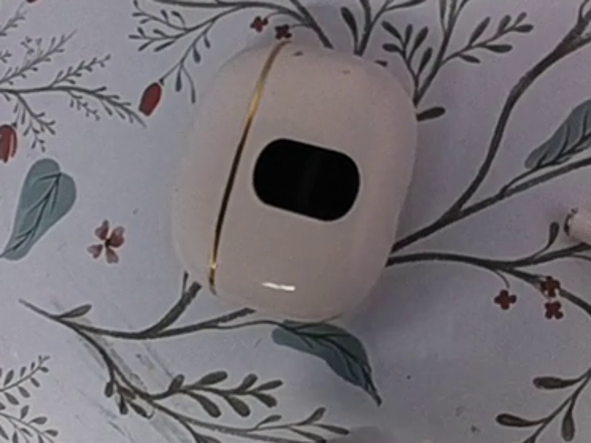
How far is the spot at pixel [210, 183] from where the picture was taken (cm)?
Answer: about 10.0 centimeters
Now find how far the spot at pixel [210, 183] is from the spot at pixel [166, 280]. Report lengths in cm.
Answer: about 3.8 centimeters
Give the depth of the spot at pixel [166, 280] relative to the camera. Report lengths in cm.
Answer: about 12.7 centimeters
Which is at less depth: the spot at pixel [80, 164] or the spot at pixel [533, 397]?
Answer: the spot at pixel [533, 397]
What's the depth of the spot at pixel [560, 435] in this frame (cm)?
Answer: about 10.1 centimeters
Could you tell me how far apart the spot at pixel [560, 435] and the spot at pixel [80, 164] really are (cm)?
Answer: about 13.4 centimeters
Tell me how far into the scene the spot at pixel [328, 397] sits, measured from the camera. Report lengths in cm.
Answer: about 11.5 centimeters
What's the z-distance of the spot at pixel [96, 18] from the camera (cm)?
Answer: about 13.7 centimeters
